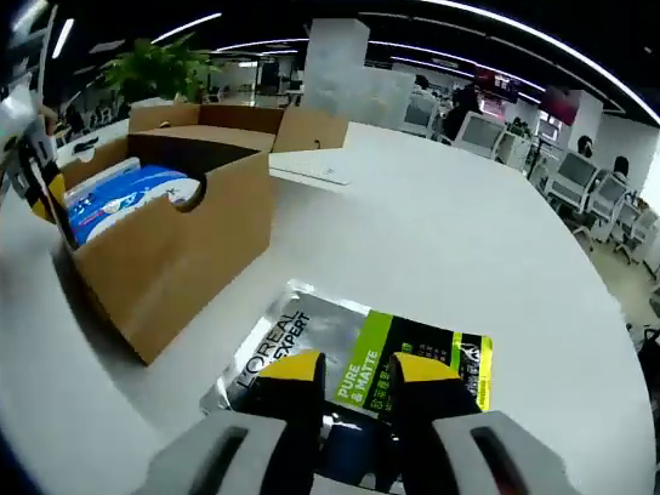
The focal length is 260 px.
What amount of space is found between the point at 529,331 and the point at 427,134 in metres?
2.512

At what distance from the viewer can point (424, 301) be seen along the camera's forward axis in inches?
7.70

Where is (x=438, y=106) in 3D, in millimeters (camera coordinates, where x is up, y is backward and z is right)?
(1387, -2071, 1044)

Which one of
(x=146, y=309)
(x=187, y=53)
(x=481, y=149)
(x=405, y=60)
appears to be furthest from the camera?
(x=405, y=60)

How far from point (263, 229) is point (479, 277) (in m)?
0.212

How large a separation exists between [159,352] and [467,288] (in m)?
0.256

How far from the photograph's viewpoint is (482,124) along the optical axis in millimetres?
1779

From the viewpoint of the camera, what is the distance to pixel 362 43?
379.6 centimetres

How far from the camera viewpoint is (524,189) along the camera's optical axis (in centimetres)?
51.6

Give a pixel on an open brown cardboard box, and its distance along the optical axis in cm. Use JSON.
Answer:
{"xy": [182, 248], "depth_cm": 13.7}

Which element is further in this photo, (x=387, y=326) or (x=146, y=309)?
(x=387, y=326)

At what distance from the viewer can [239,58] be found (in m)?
4.492

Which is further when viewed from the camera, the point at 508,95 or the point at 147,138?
the point at 508,95

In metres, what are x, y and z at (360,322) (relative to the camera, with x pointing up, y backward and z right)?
(-0.052, -0.173, 0.021)

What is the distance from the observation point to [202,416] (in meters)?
0.107

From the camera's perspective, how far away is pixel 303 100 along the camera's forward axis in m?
0.988

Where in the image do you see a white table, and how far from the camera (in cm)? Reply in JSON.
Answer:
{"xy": [474, 248], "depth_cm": 26.7}

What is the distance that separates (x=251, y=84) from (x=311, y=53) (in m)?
1.505

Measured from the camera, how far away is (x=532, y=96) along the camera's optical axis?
9.767 ft
